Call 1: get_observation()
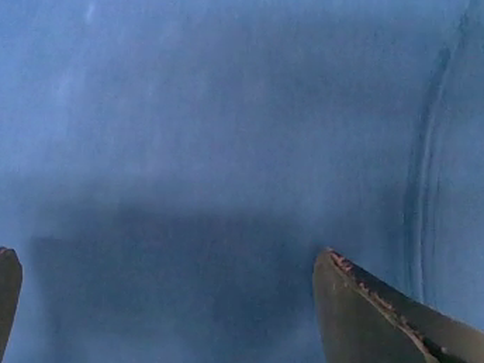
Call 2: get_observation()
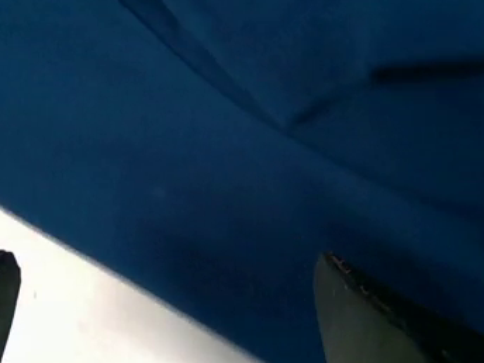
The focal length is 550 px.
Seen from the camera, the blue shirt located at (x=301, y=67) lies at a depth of 0.175 metres.
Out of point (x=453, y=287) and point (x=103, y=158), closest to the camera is point (x=453, y=287).
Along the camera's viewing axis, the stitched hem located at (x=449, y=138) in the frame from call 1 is 0.142 metres out.
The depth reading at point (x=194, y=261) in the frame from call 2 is 0.213 metres.
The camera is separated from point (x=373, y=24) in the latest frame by 0.161 metres.
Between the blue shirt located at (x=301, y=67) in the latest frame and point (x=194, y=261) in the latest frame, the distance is 0.085 metres.
